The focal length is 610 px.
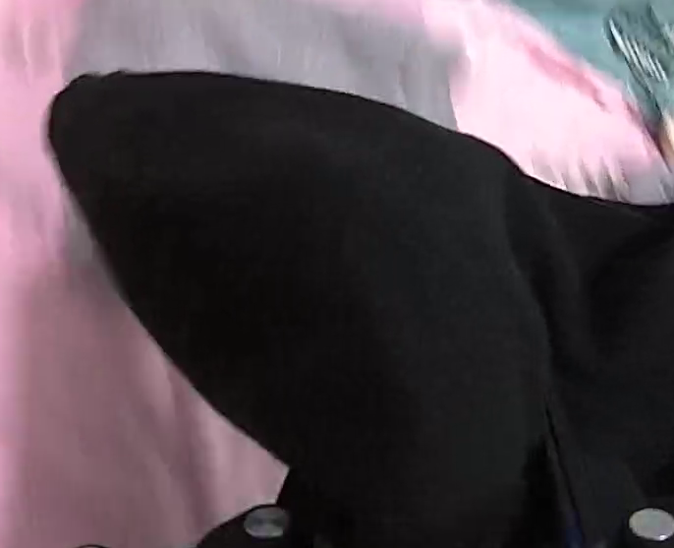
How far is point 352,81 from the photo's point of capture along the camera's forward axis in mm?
325

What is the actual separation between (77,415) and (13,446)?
1.39 inches

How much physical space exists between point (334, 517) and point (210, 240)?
0.178ft

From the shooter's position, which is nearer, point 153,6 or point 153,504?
point 153,504

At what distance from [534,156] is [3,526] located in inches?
19.83

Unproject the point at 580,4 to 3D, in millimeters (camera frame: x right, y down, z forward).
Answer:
(274, -318, 617)

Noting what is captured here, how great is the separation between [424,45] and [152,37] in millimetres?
161

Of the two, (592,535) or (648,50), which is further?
(648,50)

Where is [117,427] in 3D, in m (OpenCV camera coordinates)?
(-0.105, 0.070, 0.265)

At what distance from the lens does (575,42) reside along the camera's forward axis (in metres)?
0.645

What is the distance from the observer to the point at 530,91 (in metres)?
0.567

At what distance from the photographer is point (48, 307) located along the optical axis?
275 millimetres

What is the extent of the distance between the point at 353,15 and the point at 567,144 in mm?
327

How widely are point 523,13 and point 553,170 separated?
0.198 metres

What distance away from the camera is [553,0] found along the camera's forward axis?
60.2 cm

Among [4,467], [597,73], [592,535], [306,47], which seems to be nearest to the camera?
[592,535]

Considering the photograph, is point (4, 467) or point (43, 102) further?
point (43, 102)

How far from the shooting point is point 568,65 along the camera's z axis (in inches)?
23.94

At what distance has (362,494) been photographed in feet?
0.303

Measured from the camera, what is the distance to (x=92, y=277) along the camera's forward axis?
293 millimetres

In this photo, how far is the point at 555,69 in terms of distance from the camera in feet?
1.976

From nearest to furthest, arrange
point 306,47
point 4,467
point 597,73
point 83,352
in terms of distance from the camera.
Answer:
point 4,467 < point 83,352 < point 306,47 < point 597,73

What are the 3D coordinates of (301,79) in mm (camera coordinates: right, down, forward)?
(-21, -103, 312)
